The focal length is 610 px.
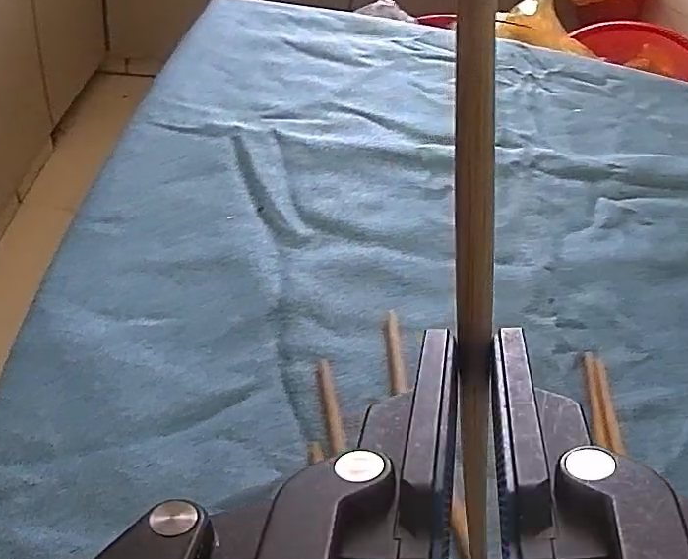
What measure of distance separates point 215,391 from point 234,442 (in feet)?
0.099

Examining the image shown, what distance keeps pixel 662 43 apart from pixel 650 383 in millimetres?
823

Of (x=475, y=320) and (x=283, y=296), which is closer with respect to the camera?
(x=475, y=320)

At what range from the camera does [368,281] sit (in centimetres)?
35.8

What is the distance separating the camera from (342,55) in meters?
0.524

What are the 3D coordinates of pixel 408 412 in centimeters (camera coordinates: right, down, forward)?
(1.0, 2.2, 9.7)

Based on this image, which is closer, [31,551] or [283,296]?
[31,551]

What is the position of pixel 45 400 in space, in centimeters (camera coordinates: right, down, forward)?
(-15.5, 6.5, 28.1)

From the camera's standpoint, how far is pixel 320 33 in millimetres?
545

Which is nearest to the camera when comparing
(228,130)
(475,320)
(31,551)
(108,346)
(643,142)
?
(475,320)

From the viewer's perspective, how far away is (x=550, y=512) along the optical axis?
72 mm

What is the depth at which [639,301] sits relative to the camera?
1.202ft

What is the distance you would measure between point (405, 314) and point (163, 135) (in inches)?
8.68

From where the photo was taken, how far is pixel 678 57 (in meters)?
0.875

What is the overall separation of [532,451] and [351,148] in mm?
376

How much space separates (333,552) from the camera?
0.067 metres

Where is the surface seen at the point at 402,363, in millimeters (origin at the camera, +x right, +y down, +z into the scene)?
(30, 45, 321)

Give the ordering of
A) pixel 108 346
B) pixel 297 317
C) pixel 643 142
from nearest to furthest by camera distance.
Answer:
pixel 108 346, pixel 297 317, pixel 643 142

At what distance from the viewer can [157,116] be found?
43.4 cm

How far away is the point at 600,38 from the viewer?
0.943 m

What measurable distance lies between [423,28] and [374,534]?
0.583 m

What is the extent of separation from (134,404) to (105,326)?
0.167ft

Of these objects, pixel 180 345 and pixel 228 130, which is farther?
pixel 228 130
